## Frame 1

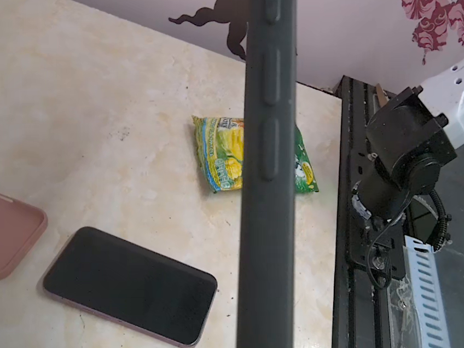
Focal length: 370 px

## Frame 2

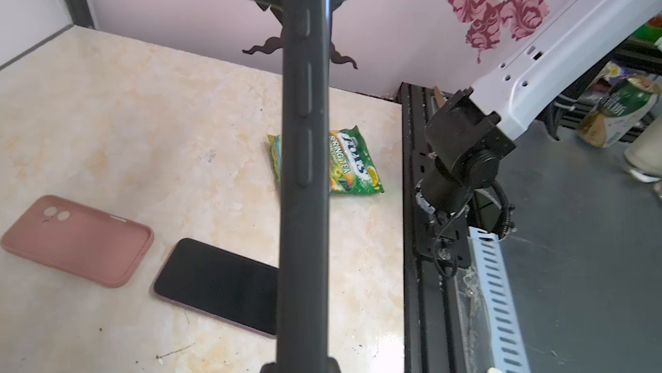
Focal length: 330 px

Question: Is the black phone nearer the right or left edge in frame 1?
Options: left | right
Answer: left

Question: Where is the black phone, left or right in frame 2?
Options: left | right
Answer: left

